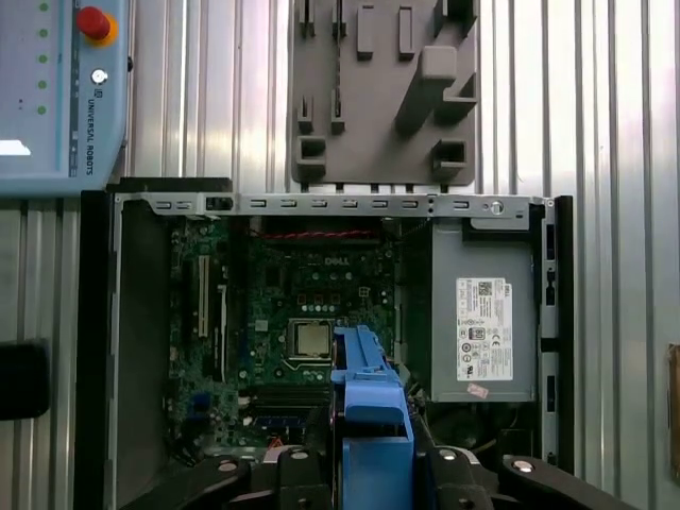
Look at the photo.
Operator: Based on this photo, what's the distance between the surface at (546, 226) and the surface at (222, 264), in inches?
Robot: Roughly 12.4 in
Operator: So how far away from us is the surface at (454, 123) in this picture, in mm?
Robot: Roughly 476 mm
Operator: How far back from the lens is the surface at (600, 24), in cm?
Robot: Roughly 48.9 cm
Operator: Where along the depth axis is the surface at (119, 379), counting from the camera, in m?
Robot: Roughly 0.306 m
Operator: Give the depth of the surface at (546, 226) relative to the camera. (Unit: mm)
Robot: Roughly 311 mm
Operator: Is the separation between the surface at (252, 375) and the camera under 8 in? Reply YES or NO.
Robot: NO
